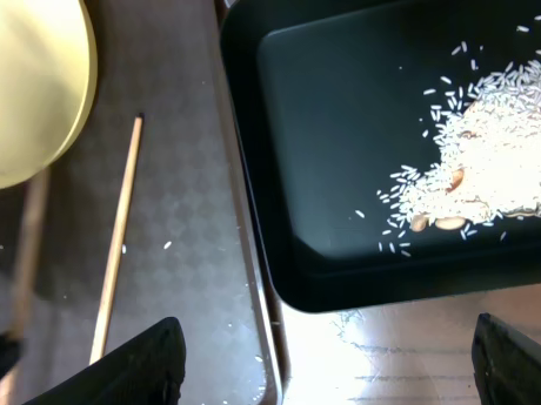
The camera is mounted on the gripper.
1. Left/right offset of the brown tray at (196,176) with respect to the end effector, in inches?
3.4 inches left
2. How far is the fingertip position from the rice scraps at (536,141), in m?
0.209 meters
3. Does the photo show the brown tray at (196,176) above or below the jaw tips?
above
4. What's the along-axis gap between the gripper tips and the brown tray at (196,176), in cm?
17.8 centimeters
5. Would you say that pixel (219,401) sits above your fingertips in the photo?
no
